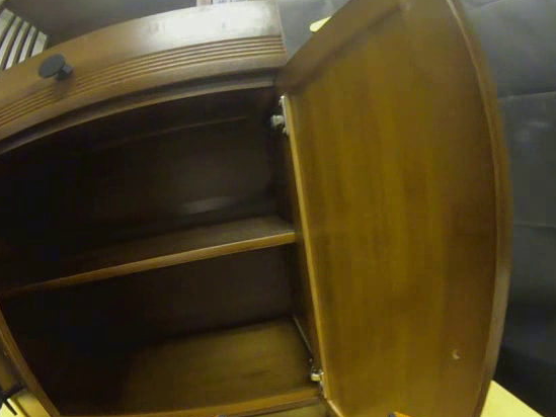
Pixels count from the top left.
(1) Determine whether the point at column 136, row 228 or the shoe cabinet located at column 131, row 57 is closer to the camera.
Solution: The shoe cabinet located at column 131, row 57
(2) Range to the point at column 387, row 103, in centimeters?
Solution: 17.7 centimeters
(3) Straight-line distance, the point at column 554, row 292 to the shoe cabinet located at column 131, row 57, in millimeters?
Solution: 915 millimeters
